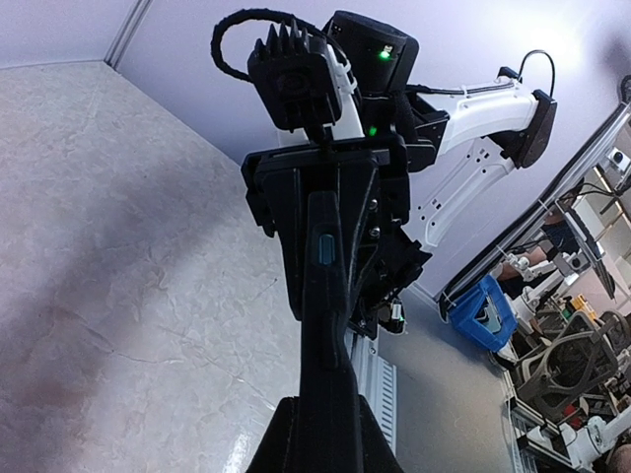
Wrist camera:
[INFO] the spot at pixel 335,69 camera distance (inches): 6
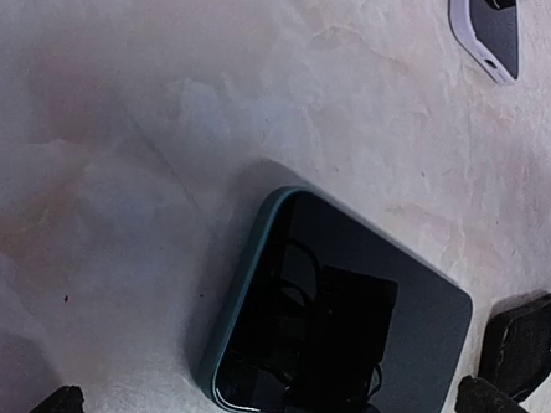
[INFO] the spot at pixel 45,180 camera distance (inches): 4
